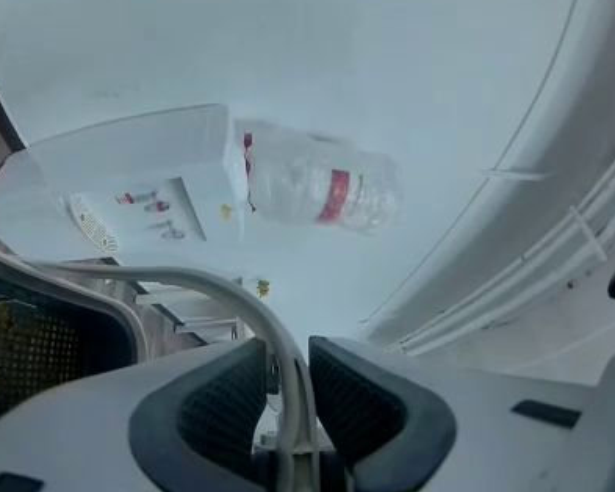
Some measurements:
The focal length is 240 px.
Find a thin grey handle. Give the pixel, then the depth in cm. 238,300, 12.3 centimeters
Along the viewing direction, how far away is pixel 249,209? About 68.3 centimeters
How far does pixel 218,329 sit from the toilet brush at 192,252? I'd need a view that shows the toilet brush, and this one doesn't.
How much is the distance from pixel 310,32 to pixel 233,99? About 27.3 centimeters
